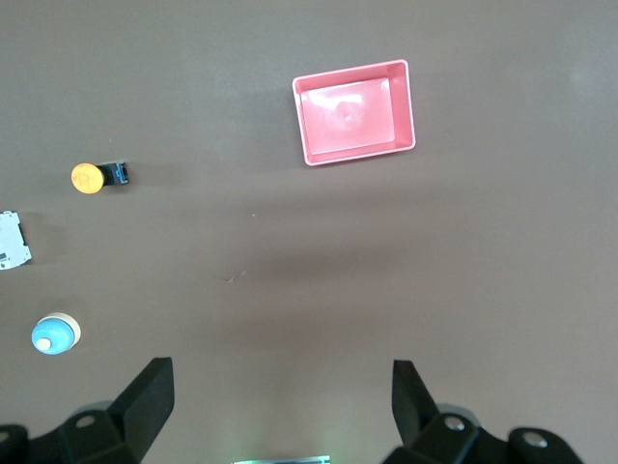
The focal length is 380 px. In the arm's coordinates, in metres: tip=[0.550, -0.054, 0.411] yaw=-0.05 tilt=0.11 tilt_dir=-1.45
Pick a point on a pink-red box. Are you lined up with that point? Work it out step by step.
Pink-red box: pixel (358, 155)
Spot straight below the gripper: (296, 212)
Offset right in the picture ≈ 0.088 m
Offset up in the picture ≈ 0.084 m
Picture right, in the arm's axes = (cos(yaw), sin(yaw)) = (cos(-0.05), sin(-0.05)) = (0.999, -0.050)
Picture up, in the arm's axes = (-sin(yaw), cos(yaw)) = (0.050, 0.999)
Move = offset right × picture right + offset up × picture up = 0.088 × (0.999, -0.050) + 0.084 × (0.050, 0.999) = (0.092, 0.080) m
Target = tip + move = (0.550, -0.054) + (0.092, 0.080) = (0.642, 0.026) m
Distance to move = √(0.092² + 0.080²) = 0.122 m
Lined up (within 0.02 m)? 0.122 ≥ 0.02, so no
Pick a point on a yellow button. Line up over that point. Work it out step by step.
Yellow button: pixel (92, 176)
Spot straight below the gripper: (296, 212)
Offset right in the picture ≈ -0.257 m
Offset up in the picture ≈ 0.065 m
Picture right, in the arm's axes = (cos(yaw), sin(yaw)) = (cos(-0.05), sin(-0.05)) = (0.999, -0.050)
Picture up, in the arm's axes = (-sin(yaw), cos(yaw)) = (0.050, 0.999)
Move = offset right × picture right + offset up × picture up = -0.257 × (0.999, -0.050) + 0.065 × (0.050, 0.999) = (-0.253, 0.078) m
Target = tip + move = (0.550, -0.054) + (-0.253, 0.078) = (0.297, 0.024) m
Distance to move = √((-0.253)² + 0.078²) = 0.265 m
Lined up to begin with (within 0.02 m)? 0.265 ≥ 0.02, so no
